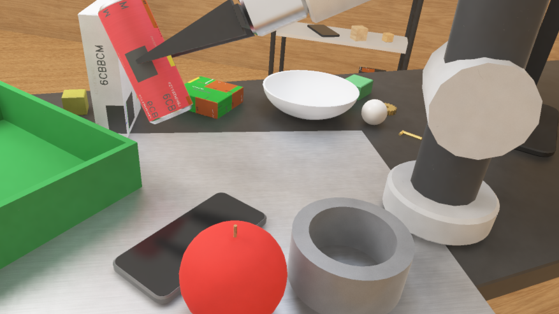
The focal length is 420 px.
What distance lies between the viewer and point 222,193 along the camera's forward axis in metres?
0.464

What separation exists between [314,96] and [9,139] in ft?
1.495

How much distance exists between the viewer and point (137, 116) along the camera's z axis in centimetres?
62.9

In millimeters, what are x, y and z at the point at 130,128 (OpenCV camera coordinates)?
(-206, -40, 583)

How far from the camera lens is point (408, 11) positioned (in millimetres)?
2592

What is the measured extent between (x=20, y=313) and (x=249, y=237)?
0.189 m

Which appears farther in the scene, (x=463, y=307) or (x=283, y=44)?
(x=283, y=44)

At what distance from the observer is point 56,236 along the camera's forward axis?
1.310 feet

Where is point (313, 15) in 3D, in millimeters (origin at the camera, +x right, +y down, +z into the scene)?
(35, -144, 429)

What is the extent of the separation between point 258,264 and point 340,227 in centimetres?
13.5

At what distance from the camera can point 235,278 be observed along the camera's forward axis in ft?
0.942

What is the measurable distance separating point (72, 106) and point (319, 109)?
356 mm

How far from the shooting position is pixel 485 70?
1.138 ft

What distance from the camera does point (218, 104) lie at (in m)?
0.631

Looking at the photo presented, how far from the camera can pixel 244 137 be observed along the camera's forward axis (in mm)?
597

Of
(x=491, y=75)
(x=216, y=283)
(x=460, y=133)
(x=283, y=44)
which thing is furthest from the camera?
(x=283, y=44)

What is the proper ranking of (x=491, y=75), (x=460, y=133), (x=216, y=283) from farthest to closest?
(x=460, y=133)
(x=491, y=75)
(x=216, y=283)

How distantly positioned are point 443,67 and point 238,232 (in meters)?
0.239

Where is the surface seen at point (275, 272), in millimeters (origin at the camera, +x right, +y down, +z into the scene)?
(-3, 83, 303)

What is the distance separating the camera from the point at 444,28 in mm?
2591

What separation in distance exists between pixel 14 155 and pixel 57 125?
6.3 cm
